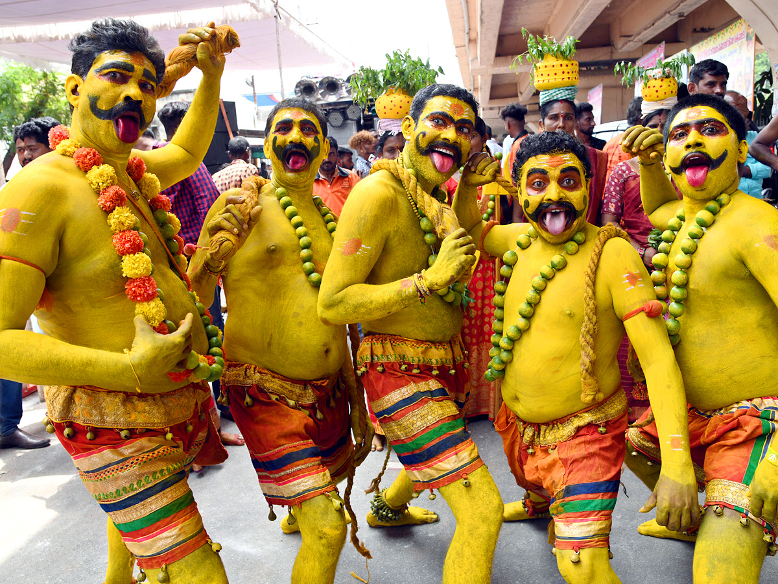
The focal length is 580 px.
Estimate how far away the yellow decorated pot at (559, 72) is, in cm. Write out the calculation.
Edge pixels: (533, 73), (578, 73)
Actual span ≈ 29.3 cm
Span in the image = 578 - 533 = 45 px
Depth = focal length · actual span / span in the image = 580 · 29.3 / 45 = 377.6 cm
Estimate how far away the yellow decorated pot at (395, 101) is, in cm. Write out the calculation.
Edge pixels: (375, 101), (412, 101)
Actual span ≈ 19.9 cm
Span in the image = 412 - 375 = 37 px
Depth = focal length · actual span / span in the image = 580 · 19.9 / 37 = 311.9 cm
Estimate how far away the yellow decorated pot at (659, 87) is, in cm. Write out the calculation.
Edge pixels: (641, 91), (677, 86)
Actual span ≈ 23.7 cm
Span in the image = √((677 - 641)² + (91 - 86)²) = 36 px
Depth = focal length · actual span / span in the image = 580 · 23.7 / 36 = 381.8 cm
